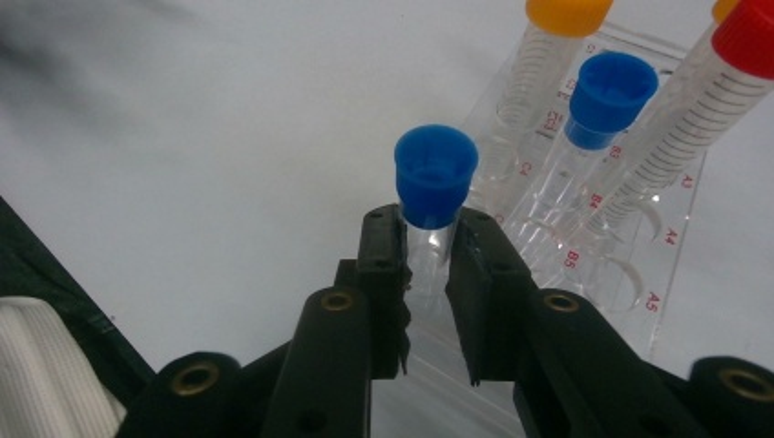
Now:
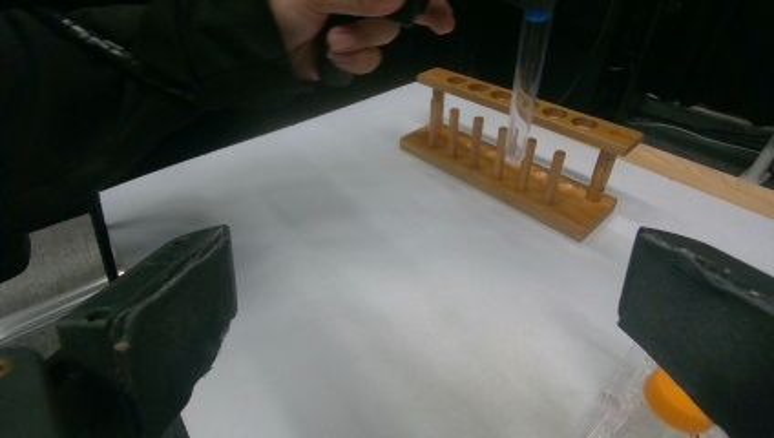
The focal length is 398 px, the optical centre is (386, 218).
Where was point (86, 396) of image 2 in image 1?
on the gripper
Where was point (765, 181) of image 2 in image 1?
out of view
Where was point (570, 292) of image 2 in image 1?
[473, 31]
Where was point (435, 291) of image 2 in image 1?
[319, 46]
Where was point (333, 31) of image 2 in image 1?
out of view
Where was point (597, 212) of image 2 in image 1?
out of view
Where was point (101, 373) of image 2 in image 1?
on the gripper
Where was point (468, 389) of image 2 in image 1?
[360, 136]
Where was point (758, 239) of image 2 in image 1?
out of view
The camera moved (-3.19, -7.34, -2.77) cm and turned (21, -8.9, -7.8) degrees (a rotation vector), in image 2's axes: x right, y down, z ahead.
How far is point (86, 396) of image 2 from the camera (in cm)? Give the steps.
Match in image 1: it moves with the camera, so can't triangulate
Depth ≈ 5.4 cm
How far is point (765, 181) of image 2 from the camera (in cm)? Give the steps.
Match in image 1: out of view, so can't triangulate
Depth ≈ 143.4 cm
